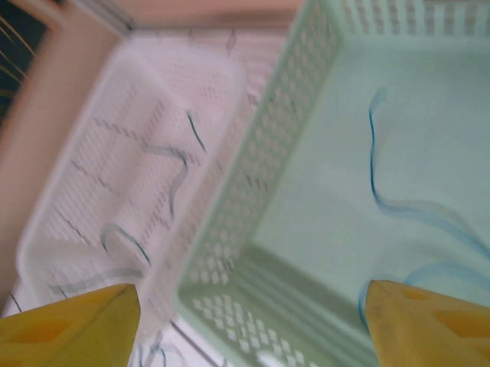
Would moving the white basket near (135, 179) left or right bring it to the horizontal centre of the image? right
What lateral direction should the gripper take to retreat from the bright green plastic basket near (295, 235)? left
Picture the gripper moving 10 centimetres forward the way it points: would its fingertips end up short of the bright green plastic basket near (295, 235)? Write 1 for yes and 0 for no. 1
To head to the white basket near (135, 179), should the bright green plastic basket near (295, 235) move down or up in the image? up
